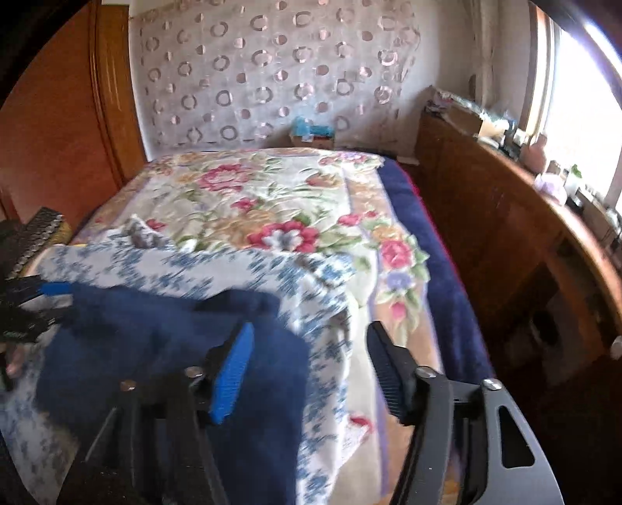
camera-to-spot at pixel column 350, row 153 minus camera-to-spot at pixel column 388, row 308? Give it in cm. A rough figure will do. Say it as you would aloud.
Sixty-three centimetres.
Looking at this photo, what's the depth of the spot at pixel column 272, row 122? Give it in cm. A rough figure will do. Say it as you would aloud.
One hundred sixty centimetres.
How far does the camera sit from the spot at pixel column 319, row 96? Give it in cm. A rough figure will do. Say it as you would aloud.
One hundred forty-five centimetres.
